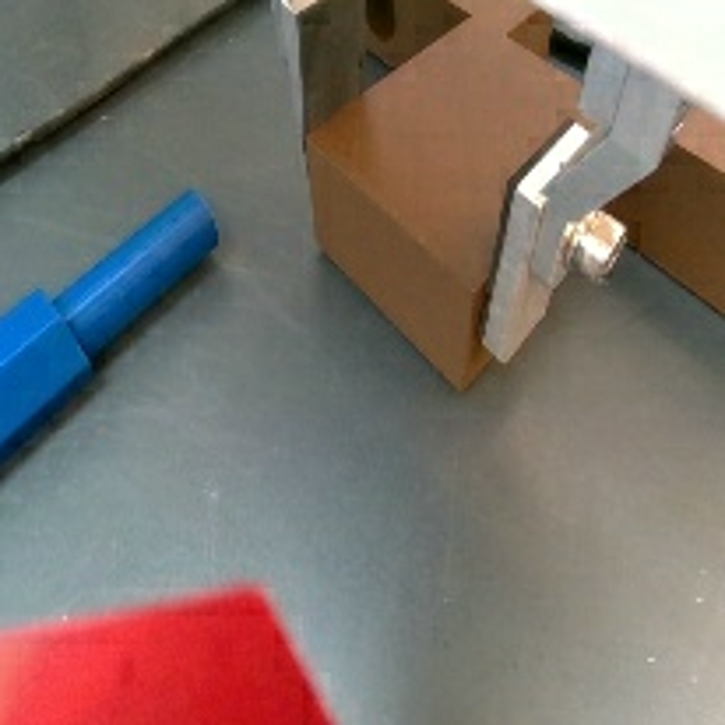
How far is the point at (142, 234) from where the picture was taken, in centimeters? The camera is 15.5 cm from the point at (142, 234).
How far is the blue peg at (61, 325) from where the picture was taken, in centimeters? The camera is 13.8 cm from the blue peg at (61, 325).
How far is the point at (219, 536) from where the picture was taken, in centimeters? The camera is 13.1 cm from the point at (219, 536).
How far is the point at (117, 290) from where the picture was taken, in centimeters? The camera is 14.9 cm from the point at (117, 290).
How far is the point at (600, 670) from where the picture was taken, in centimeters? The camera is 11.4 cm from the point at (600, 670).
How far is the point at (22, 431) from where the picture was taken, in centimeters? The camera is 13.9 cm from the point at (22, 431).
